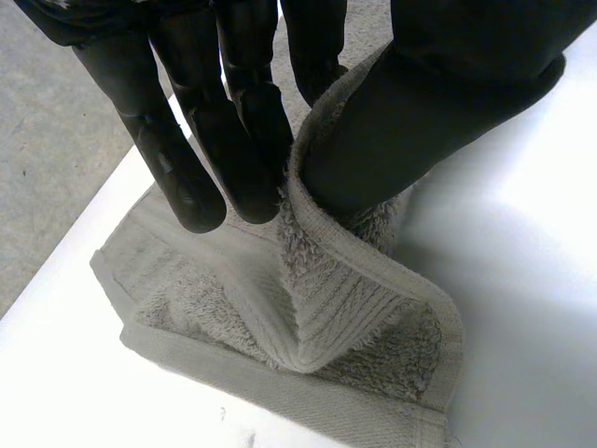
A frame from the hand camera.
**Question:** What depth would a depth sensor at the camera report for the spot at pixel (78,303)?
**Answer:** 47.9 centimetres.

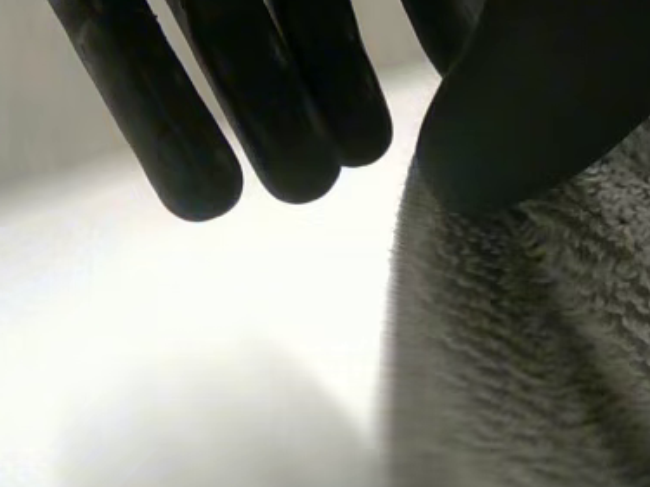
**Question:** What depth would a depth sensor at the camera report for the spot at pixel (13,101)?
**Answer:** 59.0 centimetres.

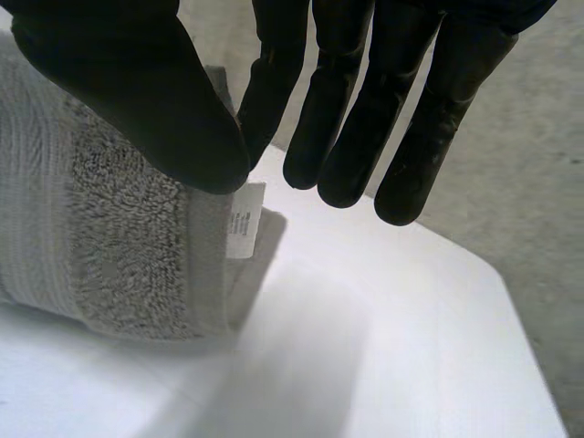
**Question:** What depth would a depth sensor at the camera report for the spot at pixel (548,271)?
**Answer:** 61.0 centimetres.

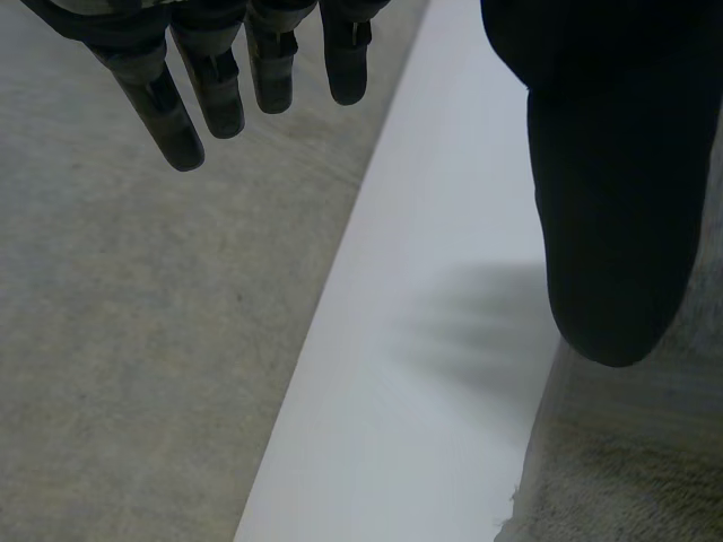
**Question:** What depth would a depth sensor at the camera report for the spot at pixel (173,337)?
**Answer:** 52.2 centimetres.

